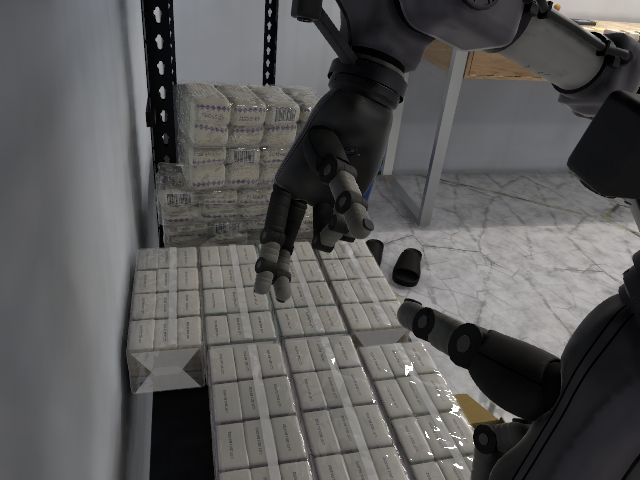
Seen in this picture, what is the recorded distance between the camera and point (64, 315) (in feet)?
1.093

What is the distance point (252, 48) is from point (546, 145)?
177.0cm

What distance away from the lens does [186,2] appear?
2262 mm

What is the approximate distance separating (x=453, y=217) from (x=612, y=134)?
2.472 metres

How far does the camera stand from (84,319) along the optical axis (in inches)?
15.55

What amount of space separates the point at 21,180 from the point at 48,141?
6.4 cm

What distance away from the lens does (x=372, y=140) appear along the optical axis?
1.416 ft

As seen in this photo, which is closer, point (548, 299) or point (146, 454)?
point (146, 454)

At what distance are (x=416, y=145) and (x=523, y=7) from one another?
100.12 inches

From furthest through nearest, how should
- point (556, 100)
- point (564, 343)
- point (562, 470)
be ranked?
1. point (556, 100)
2. point (564, 343)
3. point (562, 470)

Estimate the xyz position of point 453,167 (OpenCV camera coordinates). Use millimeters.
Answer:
(754, -409, 3001)

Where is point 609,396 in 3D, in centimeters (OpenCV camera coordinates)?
(9.8, 5.3, 18.1)

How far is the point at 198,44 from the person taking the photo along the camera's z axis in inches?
92.87

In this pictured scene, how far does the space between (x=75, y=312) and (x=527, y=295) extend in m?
1.935

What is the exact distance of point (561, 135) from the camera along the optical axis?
305.6cm

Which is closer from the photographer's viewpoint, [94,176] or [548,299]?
[94,176]

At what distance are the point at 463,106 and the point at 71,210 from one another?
271.0cm

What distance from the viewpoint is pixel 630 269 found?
0.199m

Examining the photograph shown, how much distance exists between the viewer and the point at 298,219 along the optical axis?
1.536 ft

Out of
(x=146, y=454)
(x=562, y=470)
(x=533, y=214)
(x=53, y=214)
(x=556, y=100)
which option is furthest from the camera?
(x=556, y=100)

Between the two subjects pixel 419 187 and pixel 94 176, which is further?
pixel 419 187

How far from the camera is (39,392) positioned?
0.272 meters

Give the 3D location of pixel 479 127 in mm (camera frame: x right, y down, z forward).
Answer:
(872, -615, 2905)
